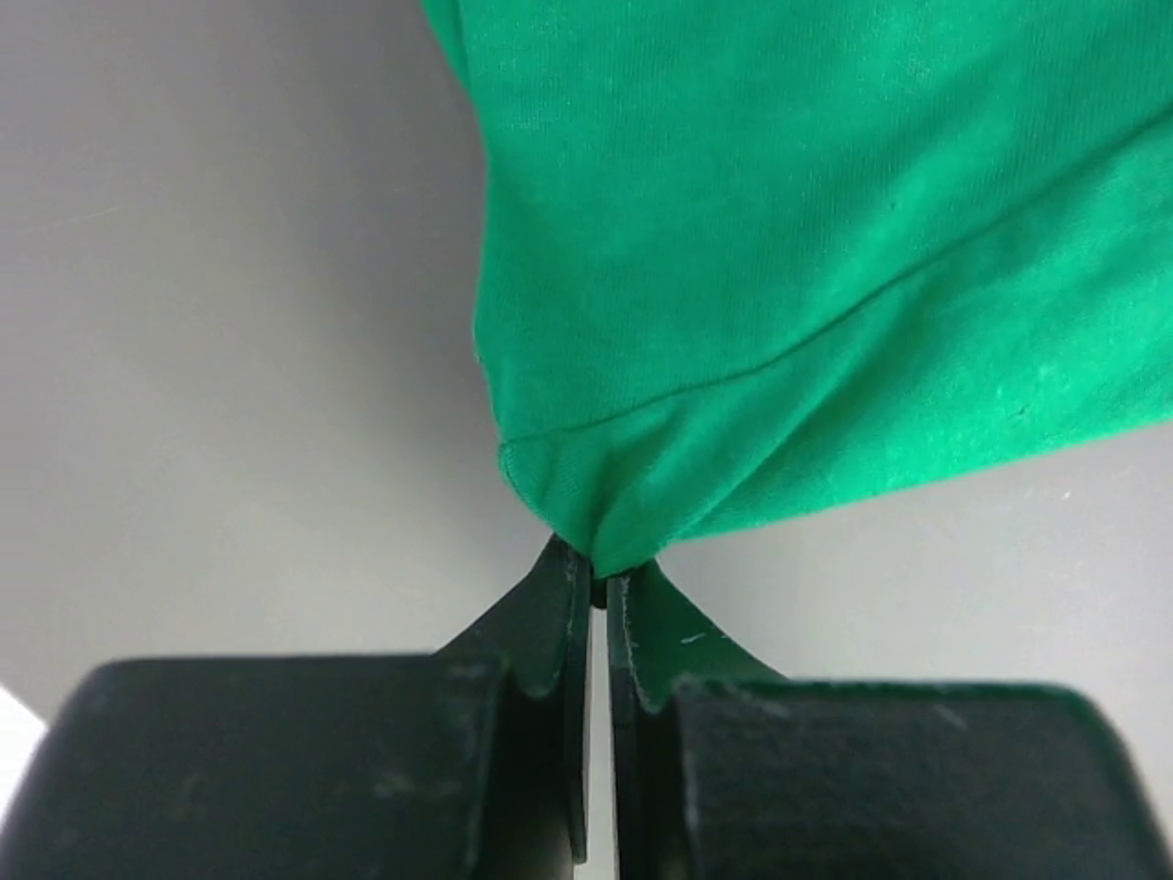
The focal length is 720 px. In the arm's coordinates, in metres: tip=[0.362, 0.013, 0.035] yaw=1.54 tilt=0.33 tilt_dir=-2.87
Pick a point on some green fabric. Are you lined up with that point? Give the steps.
Green fabric: pixel (825, 252)
Spot straight below the gripper: (609, 479)
Gap right in the picture ≈ 0.038 m
Gap up in the picture ≈ 0.058 m
Picture right, in the arm's axes = (cos(yaw), sin(yaw)) = (cos(1.54), sin(1.54)) = (0.031, 1.000)
Picture up, in the arm's axes = (-sin(yaw), cos(yaw)) = (-1.000, 0.031)
Move = gap right × picture right + gap up × picture up = 0.038 × (0.031, 1.000) + 0.058 × (-1.000, 0.031) = (-0.057, 0.040) m
New position = tip + move = (0.362, 0.013) + (-0.057, 0.040) = (0.305, 0.053) m
Distance to move = √((-0.057)² + 0.040²) = 0.070 m
Lined up (within 0.02 m)? 0.070 ≥ 0.02, so no
